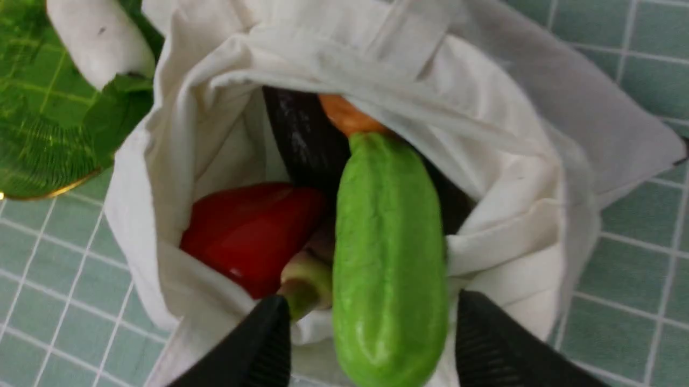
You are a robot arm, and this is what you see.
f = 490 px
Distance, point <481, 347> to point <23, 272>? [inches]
It's about 16.5 inches.
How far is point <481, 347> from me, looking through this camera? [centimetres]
The camera is 9.6 centimetres from point <481, 347>.
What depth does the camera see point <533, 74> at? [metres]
Around 0.278 metres.
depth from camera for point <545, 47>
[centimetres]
I'd estimate 28.3 centimetres.
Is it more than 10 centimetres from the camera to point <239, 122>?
Yep.
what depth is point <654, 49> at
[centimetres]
Looks like 31.3 centimetres.
